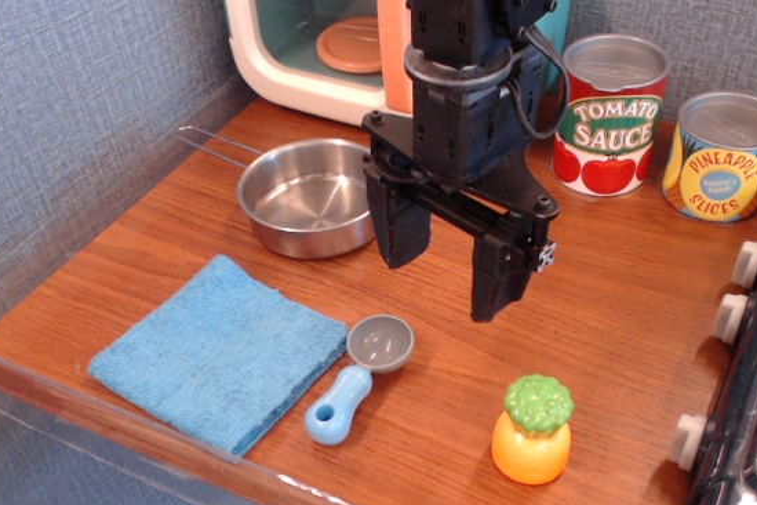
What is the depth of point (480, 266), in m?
0.34
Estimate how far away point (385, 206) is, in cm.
36.2
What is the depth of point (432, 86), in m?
0.29
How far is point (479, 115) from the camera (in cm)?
30.9
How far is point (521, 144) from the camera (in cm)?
34.1
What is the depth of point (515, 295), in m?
0.37
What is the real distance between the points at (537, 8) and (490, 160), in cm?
5.9
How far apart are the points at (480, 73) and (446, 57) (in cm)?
1.4
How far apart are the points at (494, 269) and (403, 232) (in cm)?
6.4
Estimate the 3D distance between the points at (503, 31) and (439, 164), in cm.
5.8
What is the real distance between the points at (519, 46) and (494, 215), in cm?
6.5
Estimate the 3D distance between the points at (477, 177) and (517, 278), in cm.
5.4
